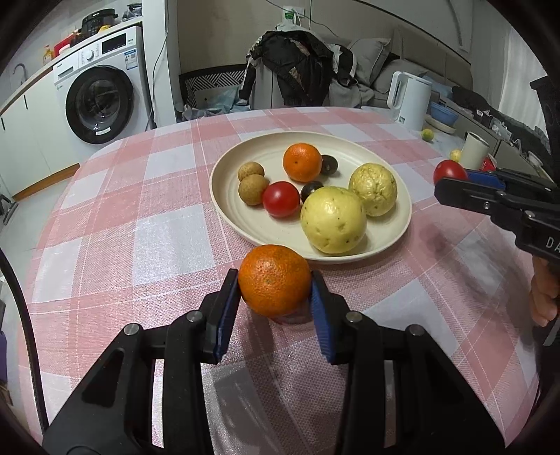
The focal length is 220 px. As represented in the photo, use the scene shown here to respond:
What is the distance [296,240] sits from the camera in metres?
0.17

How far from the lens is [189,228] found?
7.33 inches

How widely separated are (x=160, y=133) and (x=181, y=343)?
1.304ft

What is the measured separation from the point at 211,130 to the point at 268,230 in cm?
25.1

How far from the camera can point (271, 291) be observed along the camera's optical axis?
100 mm

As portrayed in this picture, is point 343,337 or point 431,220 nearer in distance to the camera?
point 343,337

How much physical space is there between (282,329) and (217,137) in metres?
0.30

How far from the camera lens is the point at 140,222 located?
18.8cm

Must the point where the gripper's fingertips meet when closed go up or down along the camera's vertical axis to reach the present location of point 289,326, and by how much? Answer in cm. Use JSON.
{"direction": "down", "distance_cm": 3.6}

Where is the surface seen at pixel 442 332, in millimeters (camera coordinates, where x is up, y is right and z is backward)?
(-90, 133, -113)

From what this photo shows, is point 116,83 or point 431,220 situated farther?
point 116,83

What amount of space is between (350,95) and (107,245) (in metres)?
1.24

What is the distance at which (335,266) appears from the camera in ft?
0.53

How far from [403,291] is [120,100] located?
1360 mm

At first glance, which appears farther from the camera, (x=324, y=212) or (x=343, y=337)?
(x=324, y=212)

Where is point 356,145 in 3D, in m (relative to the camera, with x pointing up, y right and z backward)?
(0.095, 0.105, -0.251)

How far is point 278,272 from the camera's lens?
0.340 feet

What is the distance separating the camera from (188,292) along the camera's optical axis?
0.14m

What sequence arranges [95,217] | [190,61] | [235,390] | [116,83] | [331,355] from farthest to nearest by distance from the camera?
1. [190,61]
2. [116,83]
3. [95,217]
4. [235,390]
5. [331,355]

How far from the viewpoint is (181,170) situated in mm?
252

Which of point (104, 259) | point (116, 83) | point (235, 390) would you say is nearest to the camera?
point (235, 390)

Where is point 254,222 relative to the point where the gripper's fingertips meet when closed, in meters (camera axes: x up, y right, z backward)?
(0.032, -0.017, -0.056)

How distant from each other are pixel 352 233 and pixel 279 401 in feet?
0.38

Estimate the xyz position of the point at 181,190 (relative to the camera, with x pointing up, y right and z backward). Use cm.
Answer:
(3.2, -10.4, -22.4)

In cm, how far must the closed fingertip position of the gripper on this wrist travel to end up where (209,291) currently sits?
5.2

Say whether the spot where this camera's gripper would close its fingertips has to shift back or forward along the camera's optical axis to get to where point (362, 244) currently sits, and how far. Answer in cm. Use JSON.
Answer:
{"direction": "forward", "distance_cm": 3.9}

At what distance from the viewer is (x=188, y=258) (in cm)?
16.4
